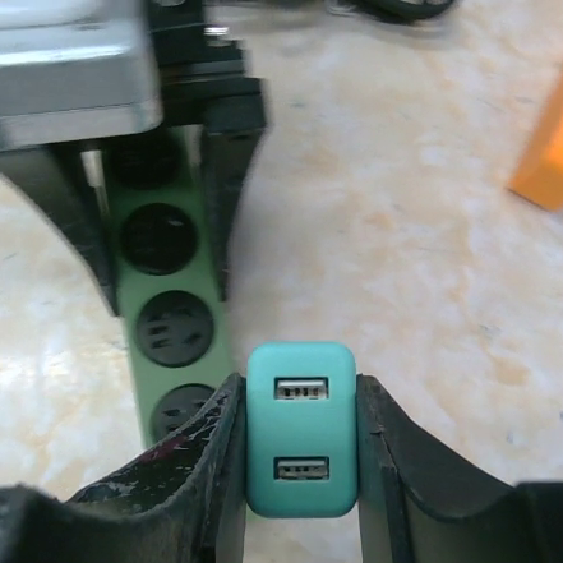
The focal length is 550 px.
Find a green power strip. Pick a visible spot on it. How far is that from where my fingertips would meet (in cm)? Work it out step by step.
Where the fingertips would meet: at (309, 386), depth: about 14.9 cm
Green power strip: at (167, 286), depth: about 26.1 cm
Forward = object depth - fingertip depth = 26.1 - 14.9 = 11.2 cm
Right of the fingertips: about -7.0 cm
Down from the fingertips: about -3.2 cm
Straight-line distance = sqrt(forward^2 + right^2 + down^2) = sqrt(11.2^2 + (-7.0)^2 + (-3.2)^2) = 13.6 cm
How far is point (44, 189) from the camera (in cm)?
20.5
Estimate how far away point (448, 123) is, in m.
0.34
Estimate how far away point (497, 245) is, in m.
0.32
